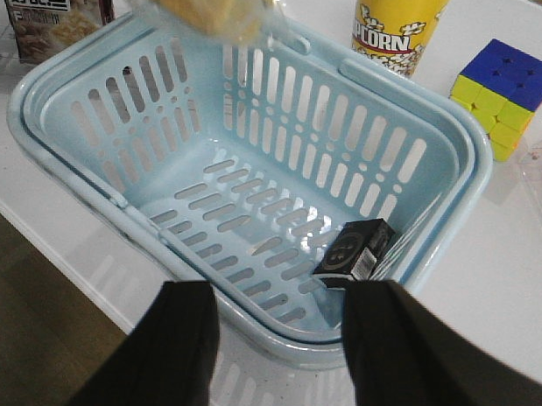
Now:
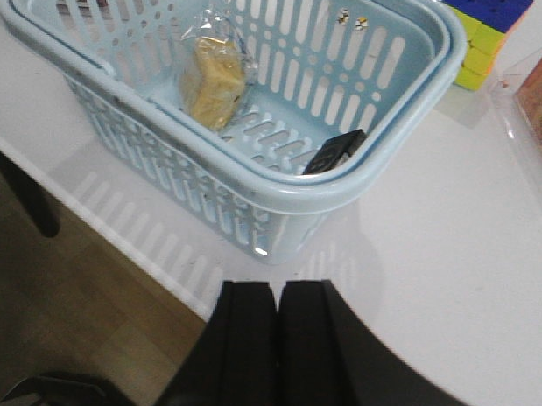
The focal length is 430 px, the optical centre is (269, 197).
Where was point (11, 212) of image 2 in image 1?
hidden
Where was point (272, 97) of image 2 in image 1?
[290, 174]
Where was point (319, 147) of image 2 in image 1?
[338, 228]
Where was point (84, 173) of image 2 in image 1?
[99, 258]
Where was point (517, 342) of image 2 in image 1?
out of view
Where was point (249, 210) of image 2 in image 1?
hidden
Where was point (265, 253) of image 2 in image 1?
hidden
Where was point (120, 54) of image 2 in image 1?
[137, 140]
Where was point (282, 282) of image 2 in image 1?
[299, 383]
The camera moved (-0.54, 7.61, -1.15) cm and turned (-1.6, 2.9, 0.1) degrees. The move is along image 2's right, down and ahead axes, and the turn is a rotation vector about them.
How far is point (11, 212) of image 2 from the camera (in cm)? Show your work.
In image 1: hidden, so can't triangulate
Depth by eye ~ 132.7 cm
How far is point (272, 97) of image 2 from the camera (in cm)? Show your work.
In image 1: (290, 174)
Lens distortion: small
With the camera's turn undone = (290, 174) rotated by (1.6, -2.9, -0.1) degrees = (268, 162)
Shift in y = 162 - 97 = 65 px
Pixels from centre = 162 - 197 = -35 px
Depth = (focal length * move down - pixels from centre * move ahead) / shift = (430 * 7.61 - (-35) * (-1.15)) / 65 = (3272.3 - 40.25) / 65 = 3232.05 / 65 = 49.7 cm
